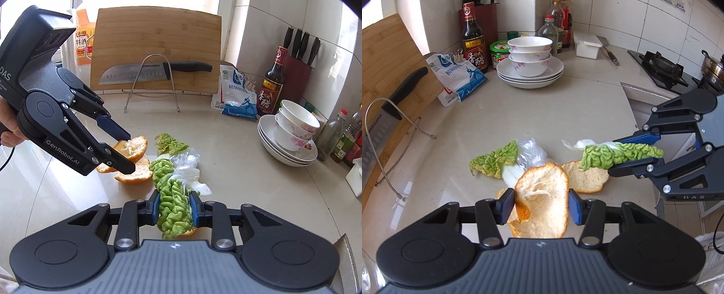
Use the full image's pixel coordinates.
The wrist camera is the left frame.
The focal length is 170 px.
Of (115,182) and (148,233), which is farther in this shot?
(115,182)

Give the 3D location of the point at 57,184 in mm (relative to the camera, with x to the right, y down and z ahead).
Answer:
(-211, 51, 242)

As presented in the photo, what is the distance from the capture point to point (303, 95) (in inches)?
17.63

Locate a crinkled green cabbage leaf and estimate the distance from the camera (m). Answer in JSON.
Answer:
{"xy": [174, 203], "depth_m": 0.120}

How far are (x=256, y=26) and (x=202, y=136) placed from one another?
423 mm

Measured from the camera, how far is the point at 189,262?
4.4 centimetres

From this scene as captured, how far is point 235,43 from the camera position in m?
0.453

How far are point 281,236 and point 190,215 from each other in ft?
0.234

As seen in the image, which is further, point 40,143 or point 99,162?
point 99,162

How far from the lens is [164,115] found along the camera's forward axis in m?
0.426

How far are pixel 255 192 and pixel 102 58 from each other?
470mm

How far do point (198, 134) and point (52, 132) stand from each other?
317mm

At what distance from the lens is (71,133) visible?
11.8 cm

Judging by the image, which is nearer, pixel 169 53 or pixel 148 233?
pixel 148 233

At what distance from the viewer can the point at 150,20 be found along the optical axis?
13.20 inches

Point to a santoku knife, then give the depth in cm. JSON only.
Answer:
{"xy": [154, 71], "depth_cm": 38.7}

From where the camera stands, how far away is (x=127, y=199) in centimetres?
24.5

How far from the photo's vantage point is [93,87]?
1.259 feet

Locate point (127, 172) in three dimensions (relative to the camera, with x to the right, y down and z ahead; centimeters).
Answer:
(-5.4, 2.0, 18.6)
